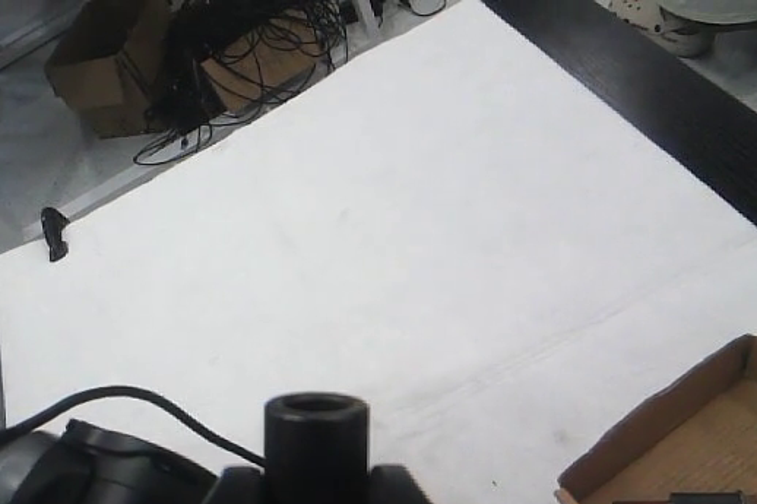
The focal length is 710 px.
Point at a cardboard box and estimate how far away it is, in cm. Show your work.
Position in the image: (103, 69)
Endpoints: (46, 68), (161, 68)
Size in the image = 161 - 46 = 115 px
True size: about 31.0 cm
Depth = focal length * true size / size in the image = 710 * 31.0 / 115 = 191.4 cm
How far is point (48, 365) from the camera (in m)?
0.670
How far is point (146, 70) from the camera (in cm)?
200.8
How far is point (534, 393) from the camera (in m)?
0.489
